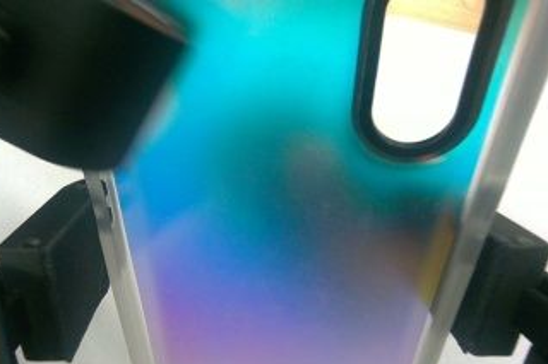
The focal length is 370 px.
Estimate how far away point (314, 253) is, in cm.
7.7
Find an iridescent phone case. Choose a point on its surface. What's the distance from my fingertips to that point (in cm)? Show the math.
Where the fingertips would meet: pixel (256, 233), depth ~ 11.2 cm
Iridescent phone case: pixel (303, 223), depth ~ 7.4 cm
Ahead = object depth - fingertip depth = 7.4 - 11.2 = -3.8 cm
Right of the fingertips ~ 0.6 cm
Down from the fingertips ~ -0.5 cm
Total distance = sqrt(ahead**2 + right**2 + down**2) = sqrt((-3.8)**2 + 0.6**2 + (-0.5)**2) = 3.9 cm
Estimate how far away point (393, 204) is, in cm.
7.0
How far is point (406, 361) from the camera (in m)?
0.089
